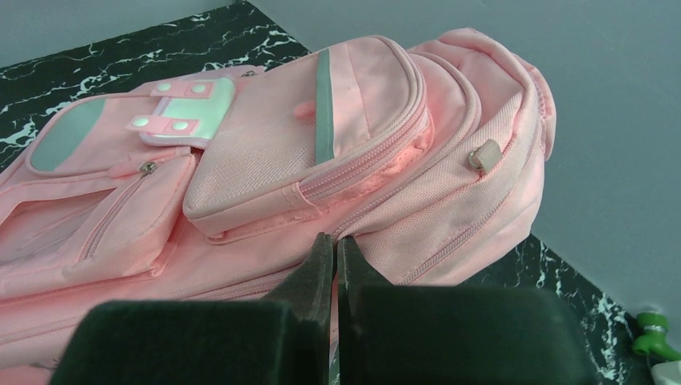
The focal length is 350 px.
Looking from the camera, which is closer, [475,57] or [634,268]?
[475,57]

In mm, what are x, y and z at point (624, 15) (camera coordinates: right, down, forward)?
(334, -213, 407)

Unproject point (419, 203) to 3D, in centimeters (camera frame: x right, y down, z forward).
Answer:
(3.3, 0.3, 14.8)

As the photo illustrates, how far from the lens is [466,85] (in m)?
0.18

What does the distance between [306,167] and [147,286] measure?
0.10 metres

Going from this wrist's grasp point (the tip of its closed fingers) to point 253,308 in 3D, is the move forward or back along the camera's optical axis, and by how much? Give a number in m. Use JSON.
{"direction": "back", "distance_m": 0.115}

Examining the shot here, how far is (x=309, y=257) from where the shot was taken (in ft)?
0.37

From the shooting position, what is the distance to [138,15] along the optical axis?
0.53 m

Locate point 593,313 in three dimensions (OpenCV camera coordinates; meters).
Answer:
(0.415, 0.193, 0.567)

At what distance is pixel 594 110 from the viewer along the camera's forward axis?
47.4cm

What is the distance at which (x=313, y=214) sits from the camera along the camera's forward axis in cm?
15.7

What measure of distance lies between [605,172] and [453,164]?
1.631 ft

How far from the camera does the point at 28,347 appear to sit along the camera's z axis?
15.3 cm

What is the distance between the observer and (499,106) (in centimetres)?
16.9

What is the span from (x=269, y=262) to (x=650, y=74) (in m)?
0.52

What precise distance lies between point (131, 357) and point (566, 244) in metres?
0.71

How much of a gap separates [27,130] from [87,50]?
0.494 ft

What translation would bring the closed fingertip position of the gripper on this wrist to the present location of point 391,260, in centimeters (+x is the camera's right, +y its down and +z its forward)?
(3.0, 1.0, 0.1)

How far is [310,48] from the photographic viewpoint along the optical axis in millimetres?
653

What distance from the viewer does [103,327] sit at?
3.2 centimetres

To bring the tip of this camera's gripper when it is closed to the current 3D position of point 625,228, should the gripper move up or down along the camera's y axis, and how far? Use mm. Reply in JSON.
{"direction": "down", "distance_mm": 33}

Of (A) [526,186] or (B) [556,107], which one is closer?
(A) [526,186]

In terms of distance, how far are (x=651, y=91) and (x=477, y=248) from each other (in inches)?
17.82

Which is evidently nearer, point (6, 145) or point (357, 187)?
point (357, 187)

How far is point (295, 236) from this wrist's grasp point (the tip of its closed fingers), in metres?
0.01

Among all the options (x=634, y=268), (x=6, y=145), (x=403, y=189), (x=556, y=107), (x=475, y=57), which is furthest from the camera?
(x=634, y=268)

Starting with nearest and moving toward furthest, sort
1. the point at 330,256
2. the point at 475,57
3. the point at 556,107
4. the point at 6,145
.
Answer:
the point at 330,256, the point at 475,57, the point at 6,145, the point at 556,107
